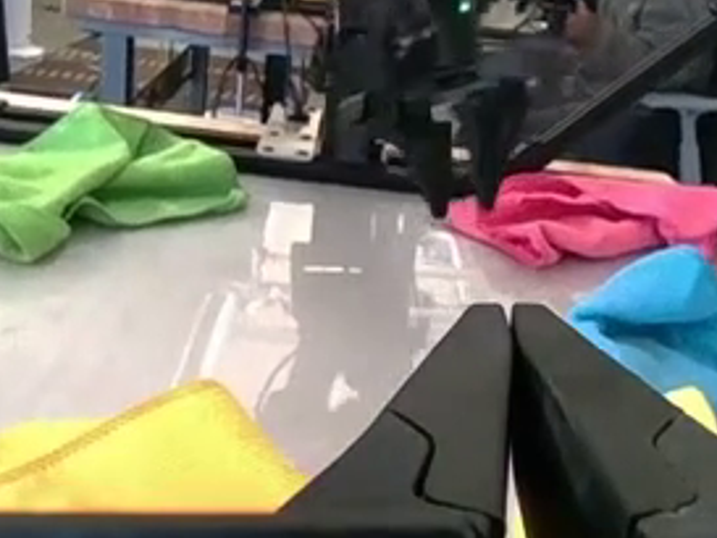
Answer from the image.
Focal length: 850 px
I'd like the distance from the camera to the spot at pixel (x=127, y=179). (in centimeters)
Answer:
Around 64.7 cm.
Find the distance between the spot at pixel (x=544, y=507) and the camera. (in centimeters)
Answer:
About 8.4 cm from the camera.
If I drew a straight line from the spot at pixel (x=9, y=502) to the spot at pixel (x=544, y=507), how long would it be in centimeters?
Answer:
~27.1 cm
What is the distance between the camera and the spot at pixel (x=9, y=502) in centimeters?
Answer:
About 31.1 cm from the camera.
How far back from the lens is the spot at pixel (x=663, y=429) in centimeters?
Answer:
The camera is 7.0 cm from the spot at pixel (x=663, y=429).
